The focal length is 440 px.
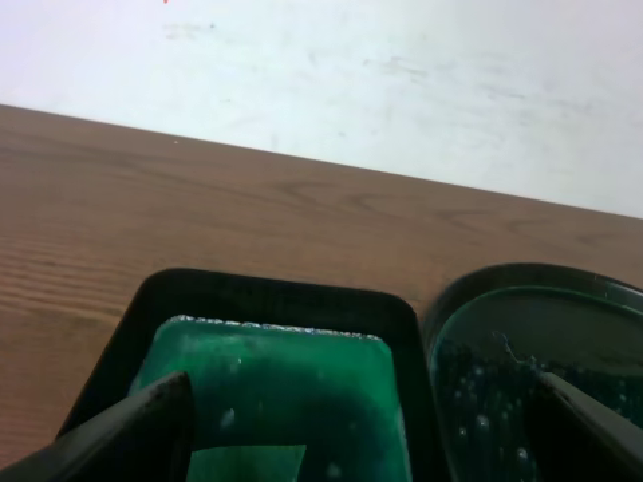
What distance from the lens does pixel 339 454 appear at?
0.826ft

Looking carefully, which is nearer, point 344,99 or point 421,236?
point 421,236

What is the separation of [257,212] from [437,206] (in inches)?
8.95

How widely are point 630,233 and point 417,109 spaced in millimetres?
352

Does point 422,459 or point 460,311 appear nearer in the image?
point 422,459

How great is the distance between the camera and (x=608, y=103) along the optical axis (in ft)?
1.75

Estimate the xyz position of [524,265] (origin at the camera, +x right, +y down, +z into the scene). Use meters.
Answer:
(0.203, 0.025, 0.416)

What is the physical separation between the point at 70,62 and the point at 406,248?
1.493 feet

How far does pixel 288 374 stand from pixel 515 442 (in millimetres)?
153

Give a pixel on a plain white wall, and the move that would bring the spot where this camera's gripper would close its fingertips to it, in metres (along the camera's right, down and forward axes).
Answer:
(466, 81), offset (0.174, -0.234, 0.434)

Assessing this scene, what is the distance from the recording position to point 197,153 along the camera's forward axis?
22.07 inches

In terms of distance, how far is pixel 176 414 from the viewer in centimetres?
9.3

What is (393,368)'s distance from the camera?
0.31 metres

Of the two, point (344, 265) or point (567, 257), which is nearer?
point (344, 265)

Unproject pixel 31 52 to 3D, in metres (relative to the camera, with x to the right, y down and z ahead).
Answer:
(-0.339, -0.221, 0.541)

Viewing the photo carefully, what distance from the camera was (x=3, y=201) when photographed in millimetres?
416

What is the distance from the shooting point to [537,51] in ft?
1.66

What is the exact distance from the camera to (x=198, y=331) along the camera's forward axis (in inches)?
12.31
